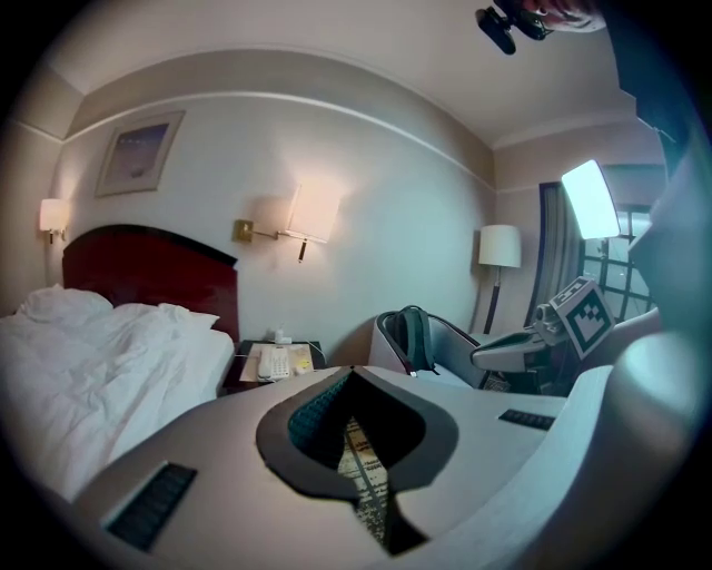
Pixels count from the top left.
What's the depth to pixel x=427, y=338? -> Its depth is about 1098 mm.
What is the depth value of pixel x=507, y=294? -> 1504 mm from the camera.
Is it the case that pixel x=223, y=350 lies farther from the camera than pixel x=274, y=215? Reply YES or NO. -> NO
distance from camera to pixel x=318, y=249? -> About 1060 mm from the camera.
